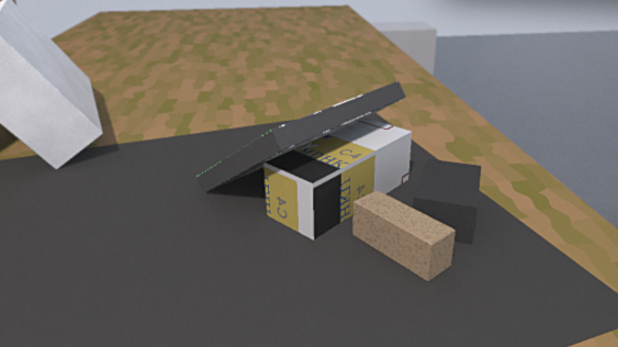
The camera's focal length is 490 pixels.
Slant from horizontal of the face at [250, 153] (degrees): 90 deg
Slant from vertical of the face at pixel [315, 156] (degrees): 90 deg
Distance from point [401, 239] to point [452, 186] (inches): 2.1in
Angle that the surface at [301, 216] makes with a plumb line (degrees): 0 deg
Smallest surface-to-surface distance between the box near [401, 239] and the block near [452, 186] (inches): 0.3in
